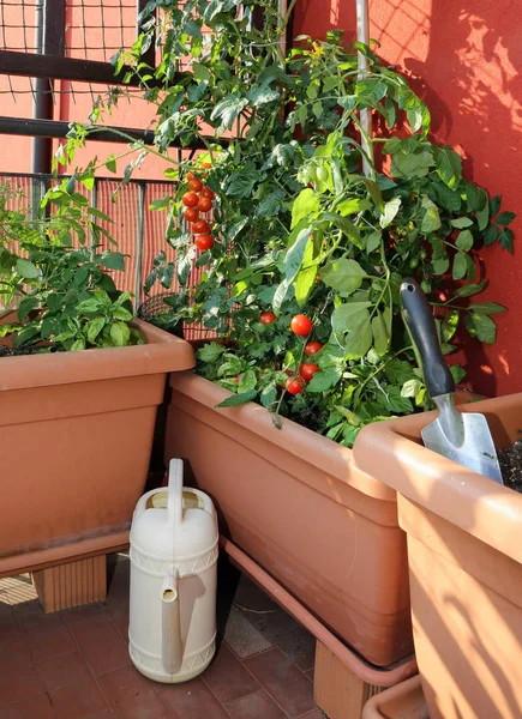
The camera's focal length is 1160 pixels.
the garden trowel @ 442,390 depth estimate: 1.61 meters
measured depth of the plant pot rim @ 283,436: 1.81 meters
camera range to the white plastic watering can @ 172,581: 1.76 meters
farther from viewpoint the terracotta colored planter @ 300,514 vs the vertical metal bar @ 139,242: the vertical metal bar
